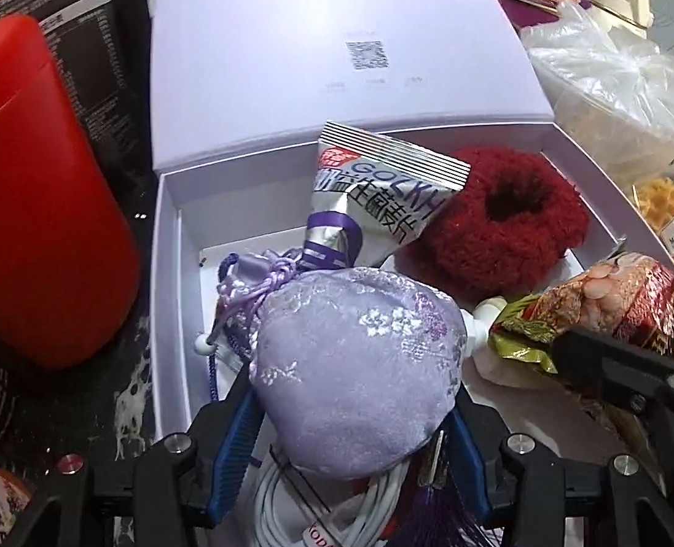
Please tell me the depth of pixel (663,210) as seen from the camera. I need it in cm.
16.4 cm
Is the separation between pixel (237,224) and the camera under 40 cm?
Yes
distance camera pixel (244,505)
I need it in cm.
12.0 cm
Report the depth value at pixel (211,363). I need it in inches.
6.0 in
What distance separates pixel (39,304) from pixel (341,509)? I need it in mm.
140 mm
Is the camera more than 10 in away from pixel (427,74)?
No
